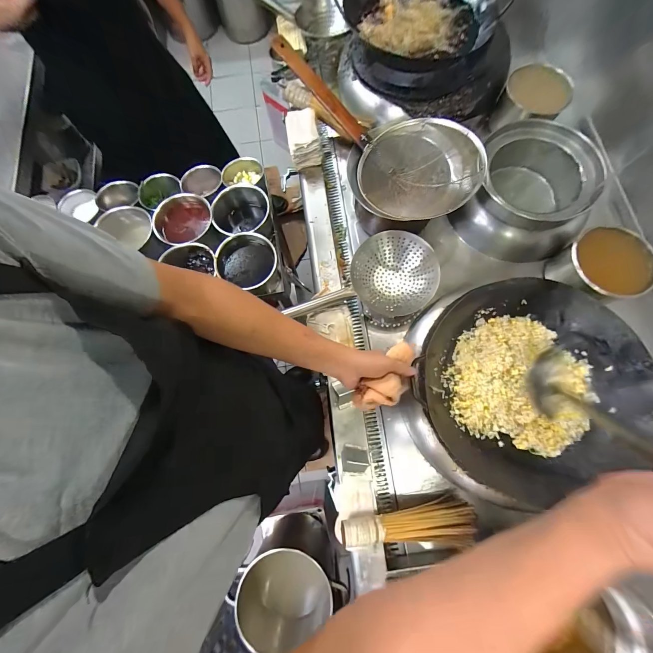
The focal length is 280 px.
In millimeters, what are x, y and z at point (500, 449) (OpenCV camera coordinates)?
(364, 256, 590)

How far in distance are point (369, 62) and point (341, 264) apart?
1.893 feet

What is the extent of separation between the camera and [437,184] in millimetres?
738

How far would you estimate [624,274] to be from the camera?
2.248 feet

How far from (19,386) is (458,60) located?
112.1cm

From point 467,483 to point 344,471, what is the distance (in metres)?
0.271

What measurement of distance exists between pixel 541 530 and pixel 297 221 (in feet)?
5.505

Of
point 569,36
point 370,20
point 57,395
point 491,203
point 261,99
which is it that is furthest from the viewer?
point 261,99

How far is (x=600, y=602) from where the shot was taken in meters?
0.459

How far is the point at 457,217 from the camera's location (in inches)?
33.37

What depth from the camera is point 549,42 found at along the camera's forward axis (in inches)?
38.64

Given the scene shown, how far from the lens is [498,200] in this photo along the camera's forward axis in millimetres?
745

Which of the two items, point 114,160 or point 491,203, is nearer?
point 491,203

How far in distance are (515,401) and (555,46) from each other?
1259 millimetres

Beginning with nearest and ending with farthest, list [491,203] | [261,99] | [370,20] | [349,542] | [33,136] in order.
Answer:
[349,542], [491,203], [370,20], [33,136], [261,99]

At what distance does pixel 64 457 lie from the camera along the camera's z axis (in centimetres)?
16.0

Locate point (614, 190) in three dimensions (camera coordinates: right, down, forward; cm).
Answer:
(80.1, -37.8, 78.7)

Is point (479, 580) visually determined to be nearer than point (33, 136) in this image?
Yes

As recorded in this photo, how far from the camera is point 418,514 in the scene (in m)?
0.617

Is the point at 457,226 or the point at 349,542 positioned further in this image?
the point at 457,226

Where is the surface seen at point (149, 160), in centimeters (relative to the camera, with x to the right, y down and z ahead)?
(-73.6, -69.0, 117.4)

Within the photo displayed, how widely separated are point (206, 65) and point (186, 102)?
17.8 cm

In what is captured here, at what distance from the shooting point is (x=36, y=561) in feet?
0.427
